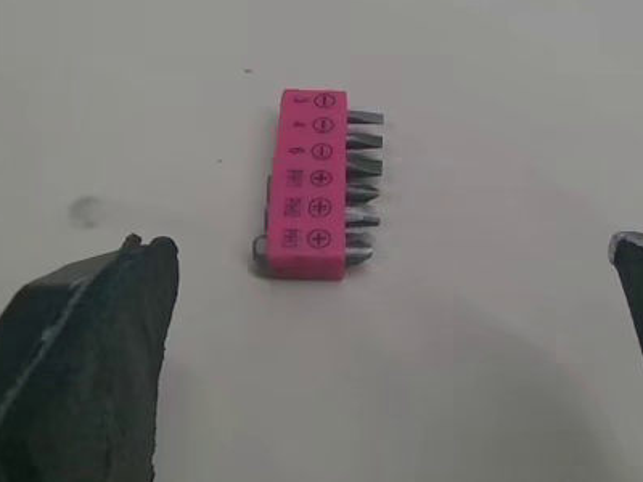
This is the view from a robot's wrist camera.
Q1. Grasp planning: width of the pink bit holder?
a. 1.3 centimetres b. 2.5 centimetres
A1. b.

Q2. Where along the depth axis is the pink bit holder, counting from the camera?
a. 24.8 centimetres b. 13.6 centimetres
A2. b.

